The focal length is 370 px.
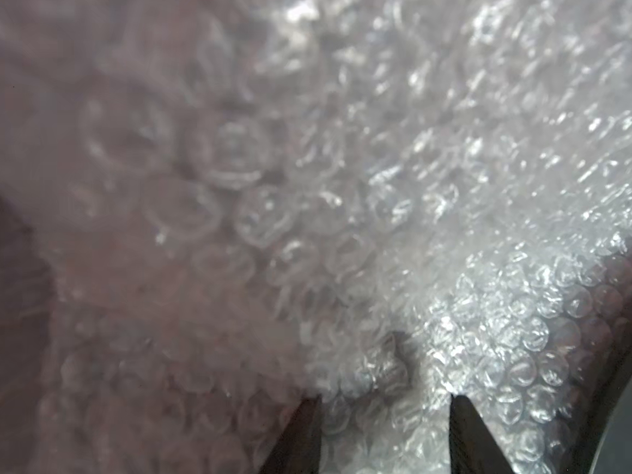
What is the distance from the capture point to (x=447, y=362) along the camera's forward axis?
0.101m

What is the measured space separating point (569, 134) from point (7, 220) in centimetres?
13.2

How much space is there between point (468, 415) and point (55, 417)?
91 mm

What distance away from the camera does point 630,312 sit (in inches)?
4.03

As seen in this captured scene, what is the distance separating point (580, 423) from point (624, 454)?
0.016m

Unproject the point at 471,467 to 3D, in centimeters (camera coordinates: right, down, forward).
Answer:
(3.1, 4.2, 7.1)

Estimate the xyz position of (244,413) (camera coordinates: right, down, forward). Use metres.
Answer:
(-0.016, 0.040, 0.098)

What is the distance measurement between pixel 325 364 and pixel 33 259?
0.220 feet

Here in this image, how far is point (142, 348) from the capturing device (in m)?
0.094

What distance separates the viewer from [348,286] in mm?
95

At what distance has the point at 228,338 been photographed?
9.5cm

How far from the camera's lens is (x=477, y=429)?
7.8 cm

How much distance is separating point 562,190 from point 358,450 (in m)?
0.087

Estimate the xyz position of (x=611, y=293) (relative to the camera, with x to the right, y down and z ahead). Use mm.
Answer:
(93, 17, 102)

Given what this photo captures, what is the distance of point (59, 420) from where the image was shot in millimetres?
95

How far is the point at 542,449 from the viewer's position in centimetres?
10.7

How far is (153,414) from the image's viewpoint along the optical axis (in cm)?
9.7
